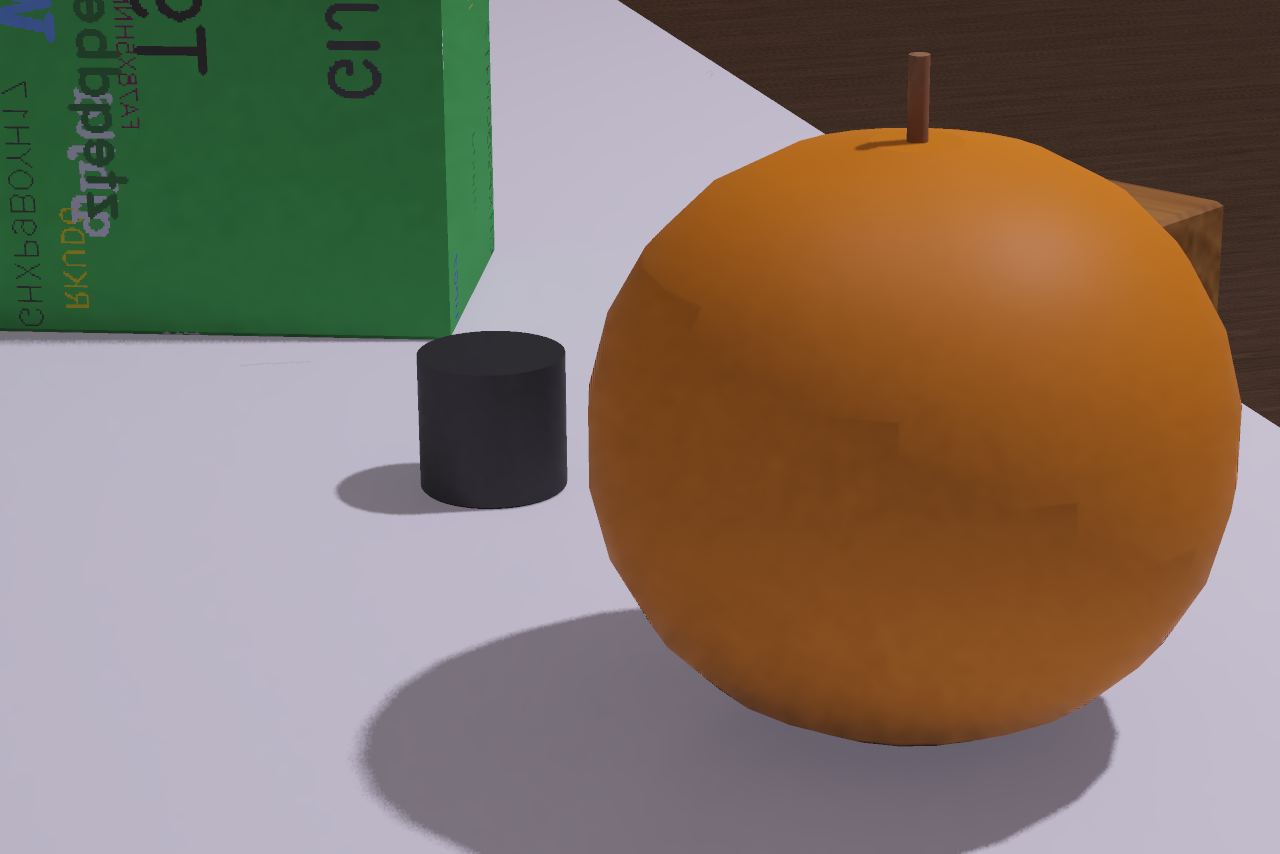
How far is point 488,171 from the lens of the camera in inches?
21.52

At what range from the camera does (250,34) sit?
490 mm

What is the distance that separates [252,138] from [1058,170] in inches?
7.84

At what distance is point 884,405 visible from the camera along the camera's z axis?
0.31 m

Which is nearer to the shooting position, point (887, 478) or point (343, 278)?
point (887, 478)

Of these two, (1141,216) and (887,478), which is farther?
(1141,216)

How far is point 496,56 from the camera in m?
0.73

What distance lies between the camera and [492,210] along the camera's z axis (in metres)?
0.55

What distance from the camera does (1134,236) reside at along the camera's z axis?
32.9 cm

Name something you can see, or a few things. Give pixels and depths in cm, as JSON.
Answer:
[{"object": "cap", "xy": [492, 419], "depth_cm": 42.2}]

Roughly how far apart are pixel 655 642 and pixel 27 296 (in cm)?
17.6

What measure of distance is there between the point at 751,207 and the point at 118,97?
7.74 inches

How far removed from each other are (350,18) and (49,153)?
58 mm

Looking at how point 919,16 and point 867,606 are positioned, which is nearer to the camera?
point 867,606

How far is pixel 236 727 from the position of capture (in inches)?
14.02

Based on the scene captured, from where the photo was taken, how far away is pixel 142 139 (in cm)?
49.8

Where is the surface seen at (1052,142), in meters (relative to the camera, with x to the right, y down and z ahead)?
(0.544, -0.375, 3.850)

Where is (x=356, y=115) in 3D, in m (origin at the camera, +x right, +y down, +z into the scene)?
(-0.048, -0.053, 0.493)
